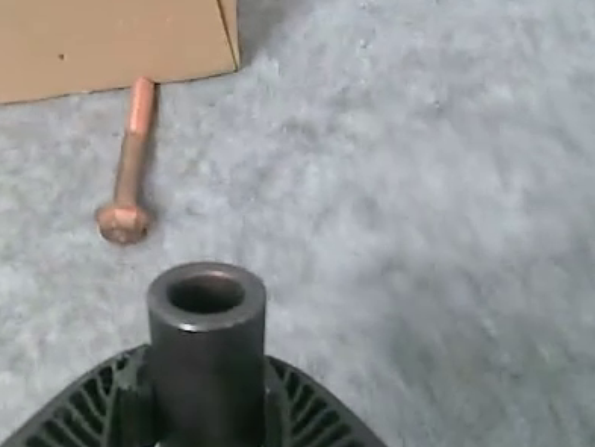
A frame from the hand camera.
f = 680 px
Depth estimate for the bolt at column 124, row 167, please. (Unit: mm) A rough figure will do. 260 mm
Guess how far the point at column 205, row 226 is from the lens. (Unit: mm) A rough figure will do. 257 mm
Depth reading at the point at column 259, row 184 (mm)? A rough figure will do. 263 mm
